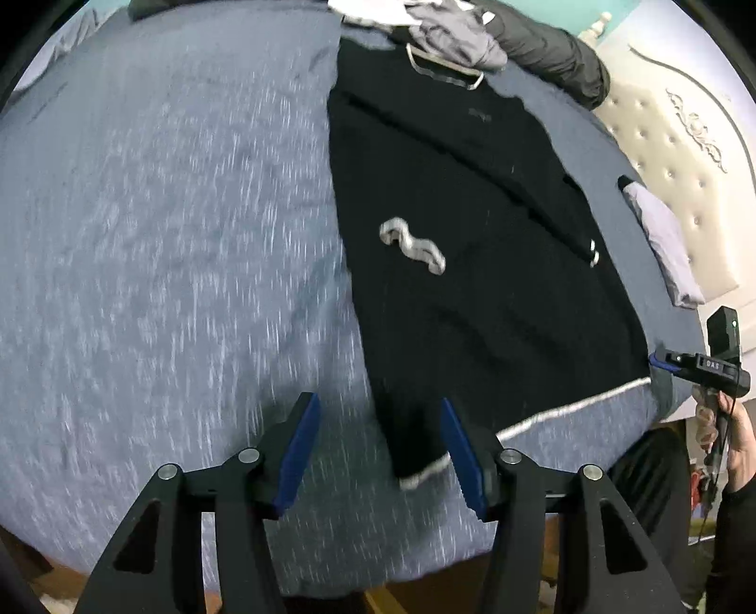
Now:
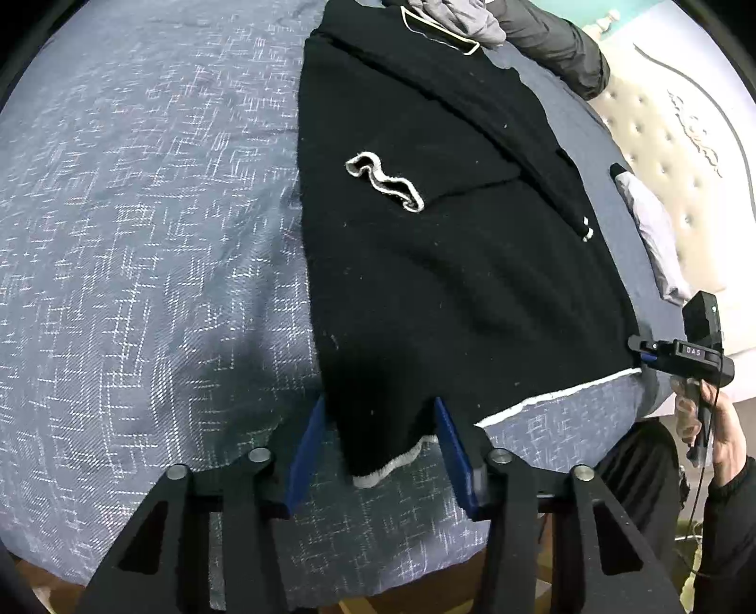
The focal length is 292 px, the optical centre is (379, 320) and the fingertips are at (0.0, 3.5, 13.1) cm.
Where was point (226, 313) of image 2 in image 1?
[304, 367]
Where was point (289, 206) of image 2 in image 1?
[341, 276]
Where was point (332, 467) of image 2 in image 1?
[385, 475]
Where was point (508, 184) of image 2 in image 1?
[517, 225]
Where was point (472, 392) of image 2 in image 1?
[488, 414]
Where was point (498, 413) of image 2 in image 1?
[510, 427]
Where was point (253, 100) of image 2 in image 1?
[291, 169]
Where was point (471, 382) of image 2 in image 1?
[488, 407]
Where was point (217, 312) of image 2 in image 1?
[296, 366]
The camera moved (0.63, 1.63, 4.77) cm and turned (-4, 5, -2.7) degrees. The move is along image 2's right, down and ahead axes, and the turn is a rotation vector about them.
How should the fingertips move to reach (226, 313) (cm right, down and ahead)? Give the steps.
Match in image 1: (304, 367)
Lens distortion: too large to triangulate
Depth by eye ≈ 11.8 cm
Right of the camera ≈ -6.9 cm
Down from the camera ≈ -0.3 cm
Offset = (right, down, depth) − fingertips = (-6.9, -0.3, 11.8) − (0.0, 3.5, 13.1) = (-6.9, -3.8, -1.3) cm
Would the fingertips close on that exact spot? no
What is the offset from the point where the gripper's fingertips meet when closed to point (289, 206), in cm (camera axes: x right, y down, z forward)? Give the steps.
Match in image 1: (341, 276)
Lens distortion: too large to triangulate
Depth by eye ≈ 14.8 cm
Right of the camera ≈ -5.0 cm
Down from the camera ≈ -6.4 cm
Offset = (right, down, depth) − fingertips = (-5.0, -6.4, 14.8) − (0.0, 3.5, 13.1) = (-5.0, -9.9, 1.7) cm
Would the fingertips close on that exact spot? no
